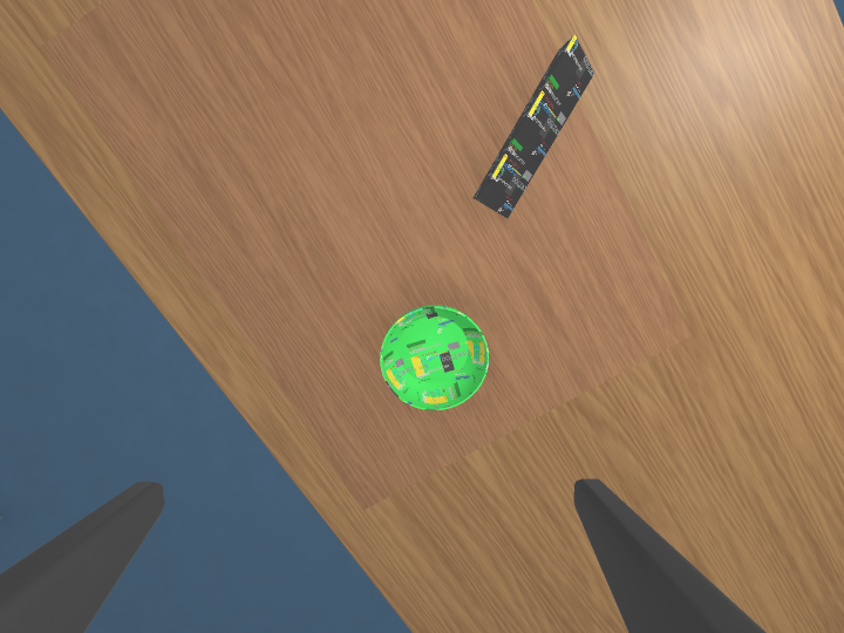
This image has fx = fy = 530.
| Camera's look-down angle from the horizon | 76 degrees |
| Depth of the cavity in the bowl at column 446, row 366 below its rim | 3 centimeters |
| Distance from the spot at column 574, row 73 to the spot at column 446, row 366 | 26 centimeters |
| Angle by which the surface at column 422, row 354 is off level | 0 degrees |
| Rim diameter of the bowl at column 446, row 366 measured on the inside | 9 centimeters |
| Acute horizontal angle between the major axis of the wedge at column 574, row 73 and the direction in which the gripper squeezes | 60 degrees |
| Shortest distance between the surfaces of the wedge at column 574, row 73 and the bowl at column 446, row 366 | 9 centimeters |
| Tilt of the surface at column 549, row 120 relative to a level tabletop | 51 degrees |
